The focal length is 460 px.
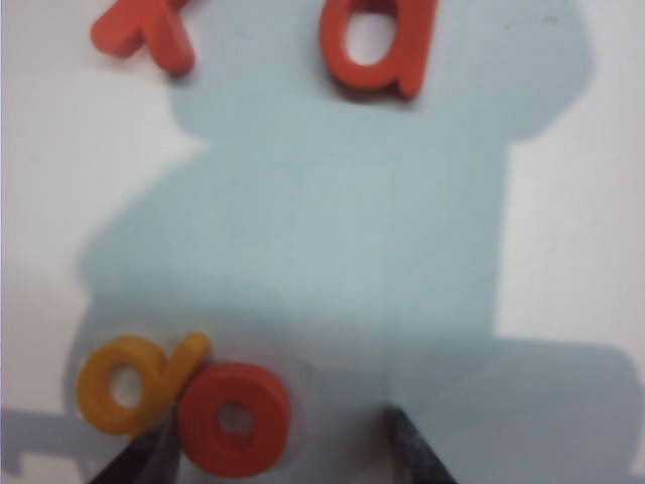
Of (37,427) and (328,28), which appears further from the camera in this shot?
(37,427)

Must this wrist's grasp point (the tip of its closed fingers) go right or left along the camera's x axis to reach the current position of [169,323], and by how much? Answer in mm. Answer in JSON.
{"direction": "left", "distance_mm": 28}

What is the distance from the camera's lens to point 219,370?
97mm

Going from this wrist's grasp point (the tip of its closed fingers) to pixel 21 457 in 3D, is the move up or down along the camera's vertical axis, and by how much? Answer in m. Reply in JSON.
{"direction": "down", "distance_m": 0.019}

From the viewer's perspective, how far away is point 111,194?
0.103 meters

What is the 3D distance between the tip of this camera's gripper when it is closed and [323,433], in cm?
1.5

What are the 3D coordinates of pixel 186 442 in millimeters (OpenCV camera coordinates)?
(-30, 43, 99)

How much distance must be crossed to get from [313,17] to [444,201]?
0.147ft

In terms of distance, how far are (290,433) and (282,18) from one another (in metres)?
0.091

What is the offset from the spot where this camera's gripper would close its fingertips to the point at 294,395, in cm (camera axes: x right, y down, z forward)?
(0.1, -0.1, 1.0)

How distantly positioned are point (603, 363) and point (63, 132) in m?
0.126

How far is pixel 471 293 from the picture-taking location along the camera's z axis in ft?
0.317

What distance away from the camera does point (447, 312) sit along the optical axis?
0.098 metres

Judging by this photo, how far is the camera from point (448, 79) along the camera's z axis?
0.090 meters

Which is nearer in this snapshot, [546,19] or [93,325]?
[546,19]

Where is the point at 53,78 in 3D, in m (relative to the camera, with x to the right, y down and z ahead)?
(-0.059, -0.035, 0.100)

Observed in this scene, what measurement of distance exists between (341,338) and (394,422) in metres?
0.021

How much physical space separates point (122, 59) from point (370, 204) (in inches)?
2.38

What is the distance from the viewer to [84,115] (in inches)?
3.94

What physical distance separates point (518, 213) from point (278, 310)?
55 millimetres

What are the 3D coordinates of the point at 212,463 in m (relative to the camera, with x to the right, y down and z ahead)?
(-0.025, 0.048, 0.099)

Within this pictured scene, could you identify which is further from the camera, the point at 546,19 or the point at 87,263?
the point at 87,263

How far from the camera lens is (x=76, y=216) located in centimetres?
10.5

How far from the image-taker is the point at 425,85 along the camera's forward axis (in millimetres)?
91

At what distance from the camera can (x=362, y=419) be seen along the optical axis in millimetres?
105
